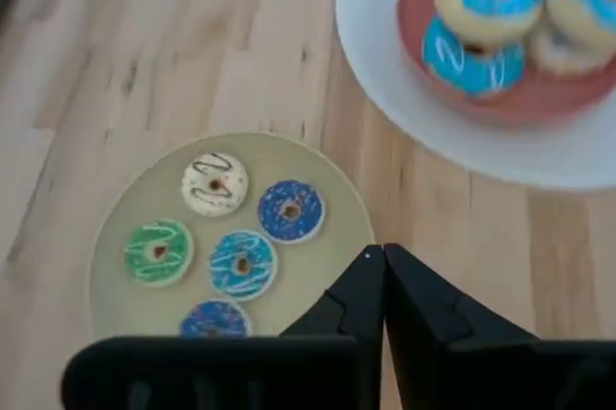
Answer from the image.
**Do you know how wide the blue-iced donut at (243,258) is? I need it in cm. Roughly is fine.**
5

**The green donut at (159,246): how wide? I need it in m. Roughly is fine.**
0.05

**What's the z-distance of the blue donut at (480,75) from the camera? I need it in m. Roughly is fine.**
0.30

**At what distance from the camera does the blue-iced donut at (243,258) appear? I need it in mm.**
273

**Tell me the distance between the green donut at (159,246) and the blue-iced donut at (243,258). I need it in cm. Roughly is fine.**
6

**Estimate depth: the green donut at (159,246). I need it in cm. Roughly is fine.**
28

